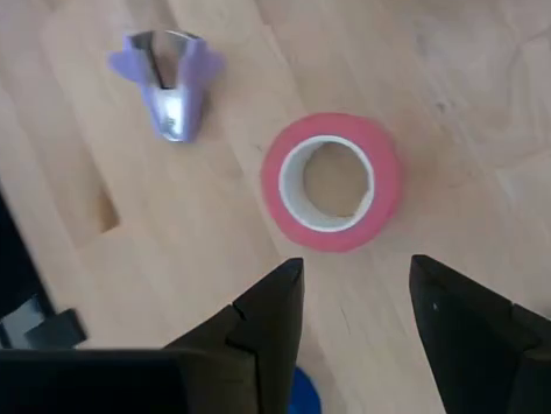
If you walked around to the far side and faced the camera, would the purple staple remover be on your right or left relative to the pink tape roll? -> Right
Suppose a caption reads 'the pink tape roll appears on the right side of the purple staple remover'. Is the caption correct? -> Yes
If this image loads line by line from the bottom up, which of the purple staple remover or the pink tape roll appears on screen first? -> The pink tape roll
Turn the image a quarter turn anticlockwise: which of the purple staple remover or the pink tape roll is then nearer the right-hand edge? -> The pink tape roll
